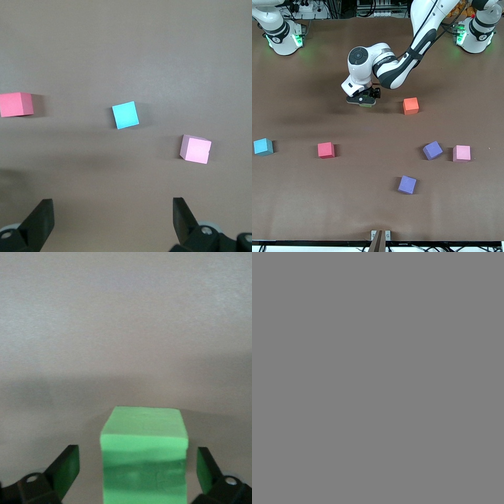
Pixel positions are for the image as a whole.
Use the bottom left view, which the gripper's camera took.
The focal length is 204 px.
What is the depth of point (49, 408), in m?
0.189
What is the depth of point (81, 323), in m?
0.175
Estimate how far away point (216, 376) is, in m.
0.183
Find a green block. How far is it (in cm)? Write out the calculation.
Position in the image: (143, 449)
Edges: (102, 455), (186, 455)
Size in pixels = 186 - 102 = 84 px
True size ~ 5.5 cm
Distance = focal length * true size / size in pixels = 204 * 5.5 / 84 = 13.4 cm
